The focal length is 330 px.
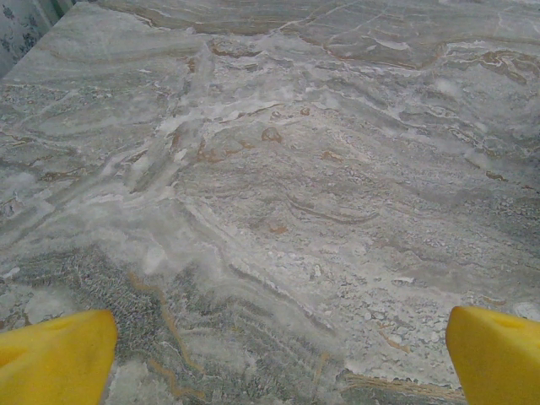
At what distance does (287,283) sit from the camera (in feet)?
0.52

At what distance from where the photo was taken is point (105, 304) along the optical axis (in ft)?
0.51

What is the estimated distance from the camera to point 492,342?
74mm

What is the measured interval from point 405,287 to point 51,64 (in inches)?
13.14

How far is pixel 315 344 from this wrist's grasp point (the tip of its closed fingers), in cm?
5.8

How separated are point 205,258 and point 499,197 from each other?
0.544 feet

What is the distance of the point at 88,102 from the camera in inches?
10.00

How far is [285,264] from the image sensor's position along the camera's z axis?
165 mm

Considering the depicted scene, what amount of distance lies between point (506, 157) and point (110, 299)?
23.9 centimetres

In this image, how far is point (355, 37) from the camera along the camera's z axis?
299 mm

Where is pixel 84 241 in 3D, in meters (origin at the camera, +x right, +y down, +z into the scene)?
(-0.102, 0.021, 0.177)

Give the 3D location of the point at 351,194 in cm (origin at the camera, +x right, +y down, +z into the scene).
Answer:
(4.4, -0.5, 19.0)

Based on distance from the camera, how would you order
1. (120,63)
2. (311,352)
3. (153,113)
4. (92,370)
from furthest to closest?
(120,63)
(153,113)
(311,352)
(92,370)

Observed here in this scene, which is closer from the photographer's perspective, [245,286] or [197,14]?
[245,286]

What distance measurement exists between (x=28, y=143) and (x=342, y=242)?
0.730 feet

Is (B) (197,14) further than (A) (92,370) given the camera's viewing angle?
Yes

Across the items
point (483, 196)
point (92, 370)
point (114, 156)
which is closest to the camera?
point (92, 370)

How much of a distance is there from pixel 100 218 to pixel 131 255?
3.4 cm

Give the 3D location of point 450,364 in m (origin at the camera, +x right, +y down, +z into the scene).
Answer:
(0.072, 0.067, 0.135)

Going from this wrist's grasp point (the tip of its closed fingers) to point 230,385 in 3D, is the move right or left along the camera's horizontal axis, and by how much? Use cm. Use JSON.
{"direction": "left", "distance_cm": 1.9}

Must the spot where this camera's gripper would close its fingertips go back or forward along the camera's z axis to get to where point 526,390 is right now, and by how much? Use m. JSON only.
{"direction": "back", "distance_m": 0.028}

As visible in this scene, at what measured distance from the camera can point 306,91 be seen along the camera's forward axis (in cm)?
25.1

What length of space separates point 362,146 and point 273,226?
8.3 centimetres

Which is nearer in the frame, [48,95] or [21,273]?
[21,273]

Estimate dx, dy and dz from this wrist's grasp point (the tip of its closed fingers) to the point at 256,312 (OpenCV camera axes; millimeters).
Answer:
(-9, 15, 58)

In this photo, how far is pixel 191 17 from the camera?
33.6 cm

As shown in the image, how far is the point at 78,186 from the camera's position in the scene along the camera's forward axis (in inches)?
7.94
